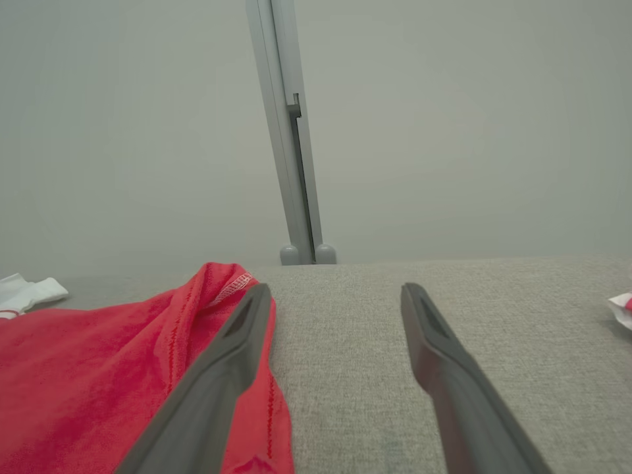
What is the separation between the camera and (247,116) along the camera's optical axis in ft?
1.756

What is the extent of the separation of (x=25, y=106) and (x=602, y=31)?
0.894m

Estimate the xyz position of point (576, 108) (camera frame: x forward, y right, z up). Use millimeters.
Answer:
(452, 371, 183)

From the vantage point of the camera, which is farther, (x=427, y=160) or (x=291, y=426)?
(x=427, y=160)

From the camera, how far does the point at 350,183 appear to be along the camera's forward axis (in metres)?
0.550

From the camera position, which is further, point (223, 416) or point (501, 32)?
point (501, 32)

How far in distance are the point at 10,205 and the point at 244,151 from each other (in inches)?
20.31

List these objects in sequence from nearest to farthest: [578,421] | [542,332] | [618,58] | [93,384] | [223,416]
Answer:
[223,416] < [578,421] < [93,384] < [542,332] < [618,58]

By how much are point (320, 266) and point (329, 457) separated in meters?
0.180

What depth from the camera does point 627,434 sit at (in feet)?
0.363

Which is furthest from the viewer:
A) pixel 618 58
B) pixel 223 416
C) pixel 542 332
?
pixel 618 58

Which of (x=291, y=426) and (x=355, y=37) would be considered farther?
(x=355, y=37)

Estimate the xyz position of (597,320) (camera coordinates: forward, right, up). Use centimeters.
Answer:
(17.5, 16.4, -4.8)

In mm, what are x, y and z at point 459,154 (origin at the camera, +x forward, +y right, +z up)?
(504, 222, 128)

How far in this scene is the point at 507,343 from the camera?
0.552 ft

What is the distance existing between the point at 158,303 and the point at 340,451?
14.0 centimetres

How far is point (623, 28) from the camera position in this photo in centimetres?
40.7

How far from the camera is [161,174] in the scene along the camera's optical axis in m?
0.594

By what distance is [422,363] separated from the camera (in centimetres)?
7.9

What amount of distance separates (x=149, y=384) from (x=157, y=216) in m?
0.533

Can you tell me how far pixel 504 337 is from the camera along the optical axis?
0.173 m

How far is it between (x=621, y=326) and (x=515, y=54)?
0.417 meters

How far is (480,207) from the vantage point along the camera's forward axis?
1.736ft
